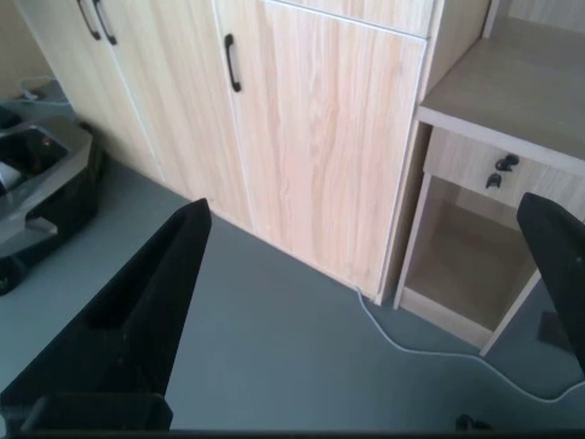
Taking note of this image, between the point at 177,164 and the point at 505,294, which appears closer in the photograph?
the point at 505,294

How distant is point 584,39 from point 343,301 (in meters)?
0.72

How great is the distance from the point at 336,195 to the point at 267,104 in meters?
0.21

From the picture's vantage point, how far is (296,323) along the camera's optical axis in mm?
954

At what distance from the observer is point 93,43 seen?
946 mm

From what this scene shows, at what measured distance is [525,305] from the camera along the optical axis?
3.095 feet

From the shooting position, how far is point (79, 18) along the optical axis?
91.7 centimetres

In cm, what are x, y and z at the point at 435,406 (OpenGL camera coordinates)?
(30.3, -39.7, -82.4)

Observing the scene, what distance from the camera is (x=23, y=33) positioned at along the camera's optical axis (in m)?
1.44

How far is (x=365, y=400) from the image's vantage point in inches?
33.07

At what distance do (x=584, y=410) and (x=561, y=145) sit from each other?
633 mm

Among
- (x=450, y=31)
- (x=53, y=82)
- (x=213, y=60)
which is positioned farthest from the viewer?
(x=53, y=82)

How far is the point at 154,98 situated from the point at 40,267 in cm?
53.5

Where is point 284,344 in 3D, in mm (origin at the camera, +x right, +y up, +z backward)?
(-17, -288, -926)

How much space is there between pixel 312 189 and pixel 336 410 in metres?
0.46

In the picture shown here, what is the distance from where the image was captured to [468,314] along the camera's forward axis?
850 millimetres

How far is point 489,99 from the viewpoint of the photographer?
57.8 centimetres

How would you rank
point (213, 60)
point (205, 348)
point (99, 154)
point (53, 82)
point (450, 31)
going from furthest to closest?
1. point (53, 82)
2. point (99, 154)
3. point (205, 348)
4. point (213, 60)
5. point (450, 31)

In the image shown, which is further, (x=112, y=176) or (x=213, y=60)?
(x=112, y=176)

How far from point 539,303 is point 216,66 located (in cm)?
91.0

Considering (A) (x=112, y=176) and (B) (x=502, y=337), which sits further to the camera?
(A) (x=112, y=176)

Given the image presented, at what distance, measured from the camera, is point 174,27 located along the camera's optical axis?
76.1 cm

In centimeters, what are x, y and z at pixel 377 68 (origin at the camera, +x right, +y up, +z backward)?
(12.3, 21.7, -57.7)
